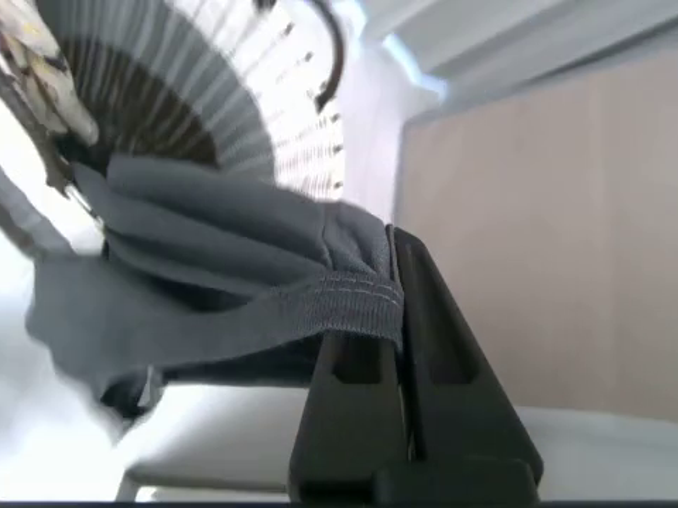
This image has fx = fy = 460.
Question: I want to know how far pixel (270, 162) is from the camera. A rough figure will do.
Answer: around 65 cm

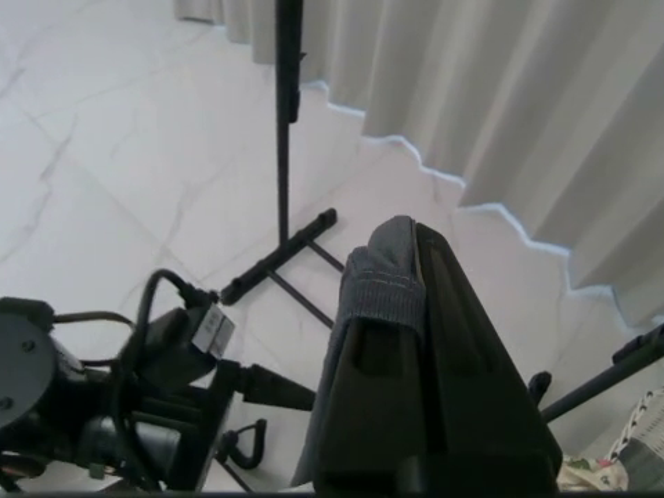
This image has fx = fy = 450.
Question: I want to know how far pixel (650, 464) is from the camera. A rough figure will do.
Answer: around 72 cm

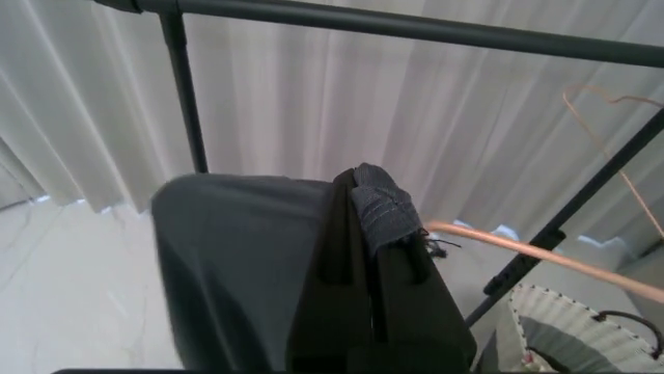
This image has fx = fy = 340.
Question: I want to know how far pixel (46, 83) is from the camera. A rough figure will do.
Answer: around 105 cm

